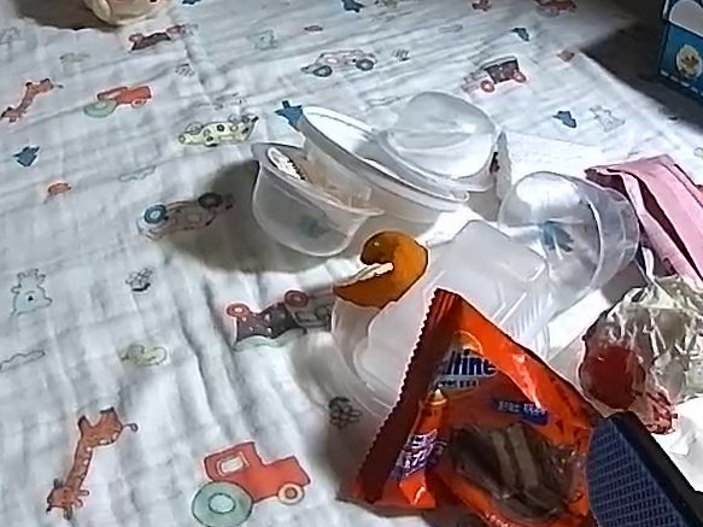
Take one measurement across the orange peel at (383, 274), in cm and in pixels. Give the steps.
Real size ≈ 3.6 cm
Opposite edges: (361, 308), (410, 237)
Apparent size = sqrt((410 - 361)^2 + (308 - 237)^2) = 86 px
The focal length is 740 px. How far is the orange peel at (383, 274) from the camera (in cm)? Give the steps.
Depth = focal length * real size / apparent size = 740 * 3.6 / 86 = 31.0 cm
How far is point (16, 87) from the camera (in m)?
0.49
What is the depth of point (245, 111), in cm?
46.1
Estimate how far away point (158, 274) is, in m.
0.35
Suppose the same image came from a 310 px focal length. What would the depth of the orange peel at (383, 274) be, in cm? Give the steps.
Depth = focal length * real size / apparent size = 310 * 3.6 / 86 = 13.0 cm
